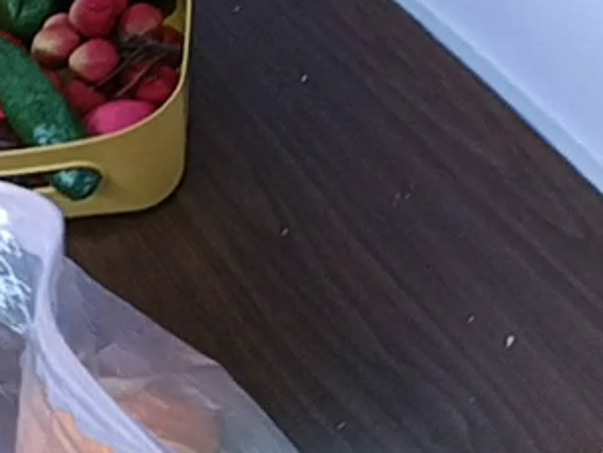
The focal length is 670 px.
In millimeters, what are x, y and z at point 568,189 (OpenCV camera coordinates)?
(222, -32, 531)

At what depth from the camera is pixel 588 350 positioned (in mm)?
459

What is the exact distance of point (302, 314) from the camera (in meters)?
0.465

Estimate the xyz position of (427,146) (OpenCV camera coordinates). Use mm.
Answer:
(103, -67, 546)

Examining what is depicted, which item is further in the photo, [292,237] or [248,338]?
[292,237]

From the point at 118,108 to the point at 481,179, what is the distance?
28.7 cm

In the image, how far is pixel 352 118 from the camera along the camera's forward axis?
557mm

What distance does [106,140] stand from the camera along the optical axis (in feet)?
1.284

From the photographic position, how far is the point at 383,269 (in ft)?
1.593

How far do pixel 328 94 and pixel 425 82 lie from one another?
0.292 feet

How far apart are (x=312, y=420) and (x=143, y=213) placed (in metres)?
0.199

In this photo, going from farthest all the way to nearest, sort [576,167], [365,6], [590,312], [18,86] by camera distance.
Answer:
[365,6] > [576,167] > [590,312] > [18,86]

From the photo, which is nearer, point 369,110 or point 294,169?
point 294,169

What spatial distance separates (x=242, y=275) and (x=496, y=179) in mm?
220

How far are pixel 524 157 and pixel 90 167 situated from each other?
0.348 meters

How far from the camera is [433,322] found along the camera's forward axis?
1.531ft

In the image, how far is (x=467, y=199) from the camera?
521mm

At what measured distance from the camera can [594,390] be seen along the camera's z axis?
44.3 centimetres

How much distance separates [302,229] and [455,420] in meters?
0.177

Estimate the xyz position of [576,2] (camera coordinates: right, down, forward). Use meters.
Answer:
(0.218, -0.182, 0.491)

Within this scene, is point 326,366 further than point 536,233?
No

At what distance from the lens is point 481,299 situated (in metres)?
0.477

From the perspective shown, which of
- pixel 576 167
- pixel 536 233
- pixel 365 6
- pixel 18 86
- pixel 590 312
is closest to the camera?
pixel 18 86
